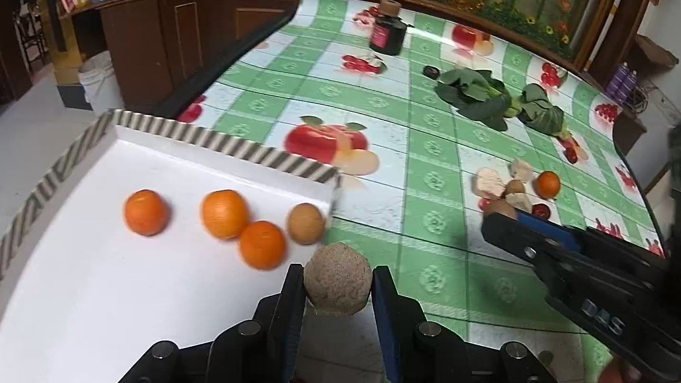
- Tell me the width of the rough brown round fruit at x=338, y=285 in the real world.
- 2.7 cm.
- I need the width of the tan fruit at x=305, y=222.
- 2.6 cm.
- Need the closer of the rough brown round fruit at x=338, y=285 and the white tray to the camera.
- The rough brown round fruit.
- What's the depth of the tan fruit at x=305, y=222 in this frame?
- 18.8 cm.
